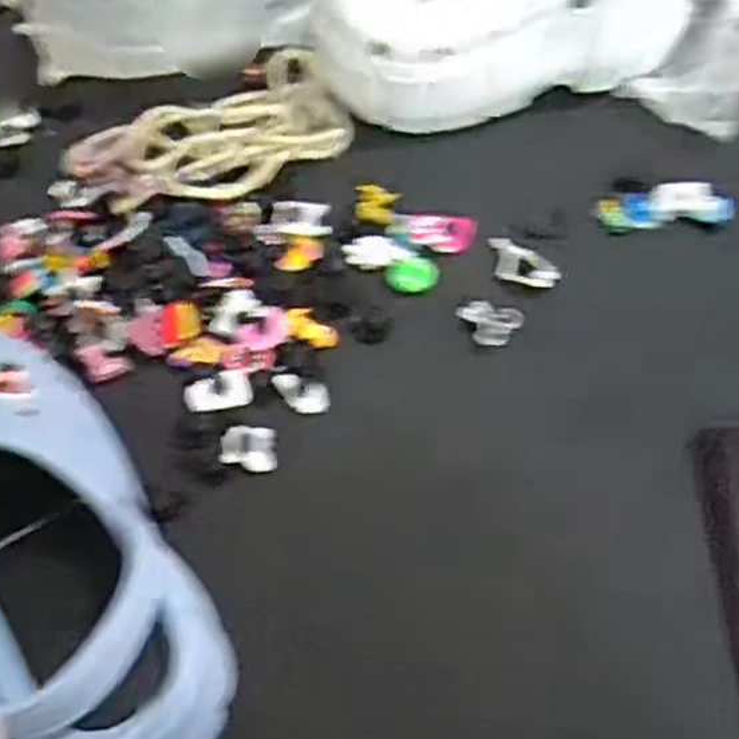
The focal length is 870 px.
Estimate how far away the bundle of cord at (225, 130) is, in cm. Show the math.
Opposite edges: (84, 188), (323, 82)
Actual size ~ 18.0 cm
Apparent size = sqrt((323 - 84)**2 + (188 - 82)**2) = 261 px
Distance = focal length * actual size / apparent size = 870 * 18.0 / 261 = 60.0 cm
